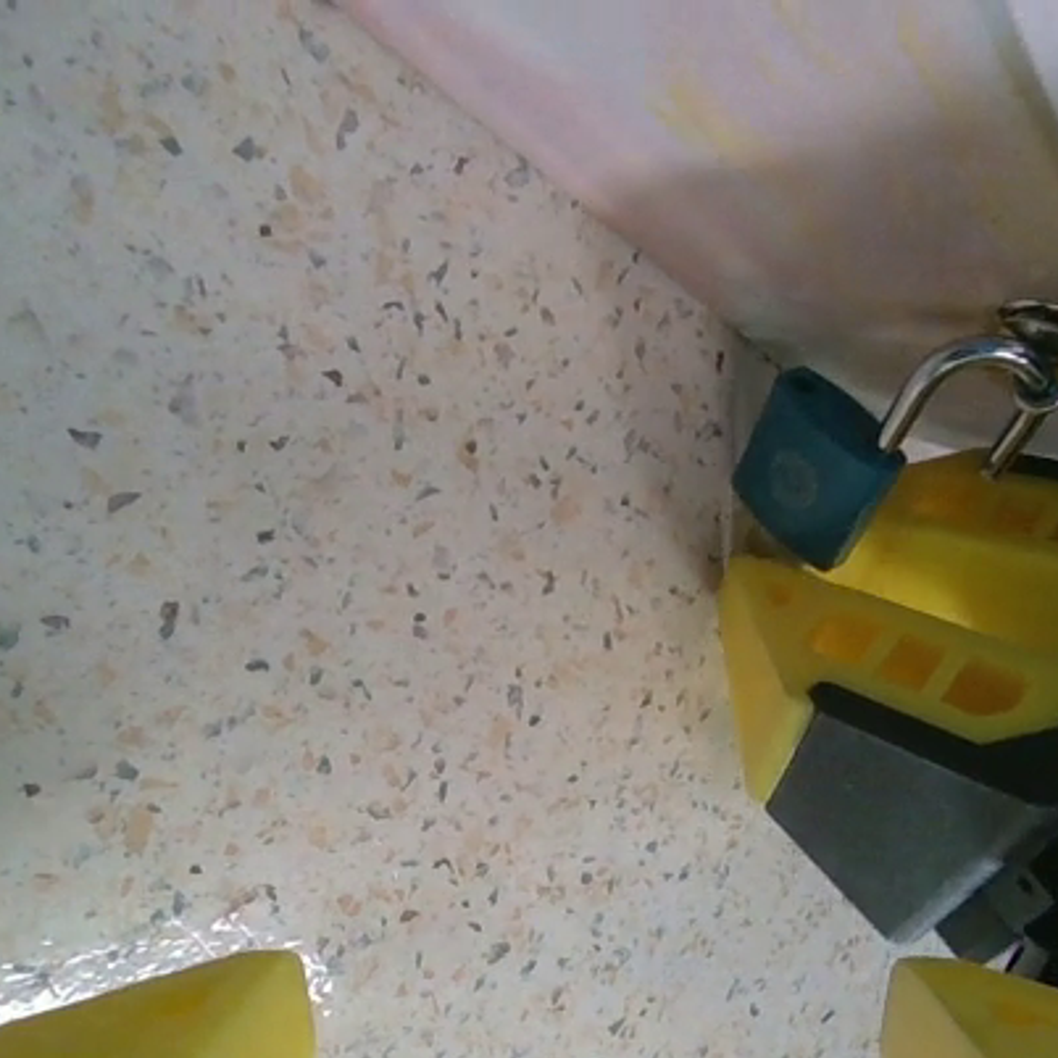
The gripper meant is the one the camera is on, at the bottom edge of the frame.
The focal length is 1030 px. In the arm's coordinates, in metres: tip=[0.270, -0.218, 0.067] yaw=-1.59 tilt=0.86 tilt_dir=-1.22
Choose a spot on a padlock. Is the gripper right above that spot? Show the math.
Padlock: at (811, 475)
Going straight down, the gripper lands at: (279, 839)
Error right in the image ≈ 0.083 m
Error up in the image ≈ 0.044 m
Image right, in the arm's axes = (cos(yaw), sin(yaw)) = (cos(-1.59), sin(-1.59)) = (-0.019, -1.000)
Image up, in the arm's axes = (-sin(yaw), cos(yaw)) = (1.000, -0.019)
Move = error right · image right + error up · image up = 0.083 · (-0.019, -1.000) + 0.044 · (1.000, -0.019) = (0.042, -0.084) m
New position = tip + move = (0.270, -0.218) + (0.042, -0.084) = (0.312, -0.302) m
Distance to move = √(0.042² + (-0.084)²) = 0.094 m
Lined up (within 0.02 m)? 0.094 ≥ 0.02, so no
